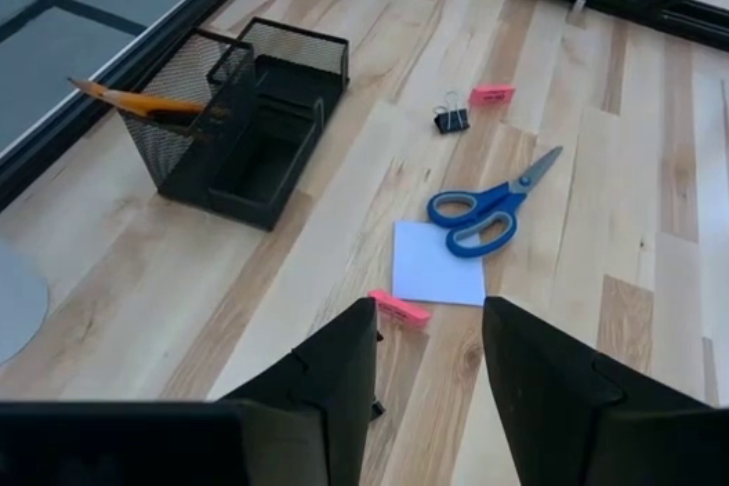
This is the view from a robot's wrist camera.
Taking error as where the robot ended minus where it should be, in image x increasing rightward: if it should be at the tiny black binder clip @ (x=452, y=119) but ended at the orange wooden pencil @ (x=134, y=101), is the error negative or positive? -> Negative
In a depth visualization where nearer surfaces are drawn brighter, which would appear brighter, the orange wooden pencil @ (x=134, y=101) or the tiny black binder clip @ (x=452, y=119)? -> The orange wooden pencil
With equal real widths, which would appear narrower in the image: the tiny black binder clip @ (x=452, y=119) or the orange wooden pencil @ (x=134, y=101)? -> The tiny black binder clip
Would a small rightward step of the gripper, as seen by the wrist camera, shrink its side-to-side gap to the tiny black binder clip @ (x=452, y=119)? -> Yes
